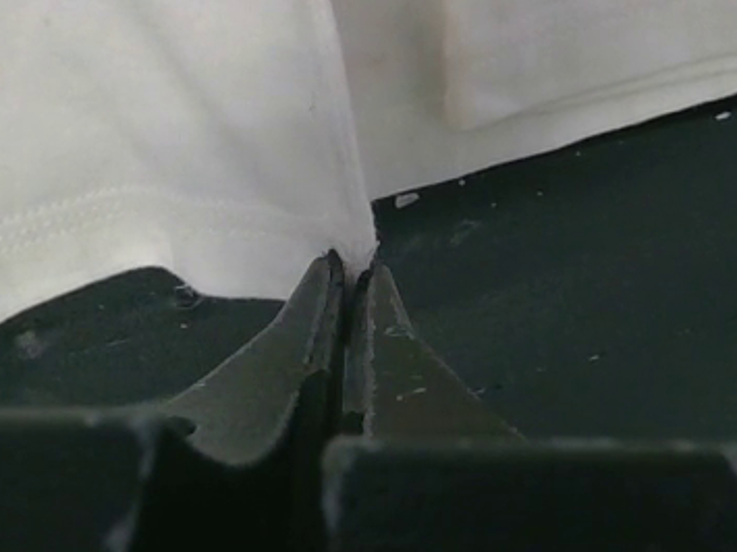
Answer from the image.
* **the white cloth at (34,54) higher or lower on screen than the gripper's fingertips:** higher
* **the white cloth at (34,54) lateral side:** left
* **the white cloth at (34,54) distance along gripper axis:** 3 centimeters
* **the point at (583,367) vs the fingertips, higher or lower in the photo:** lower
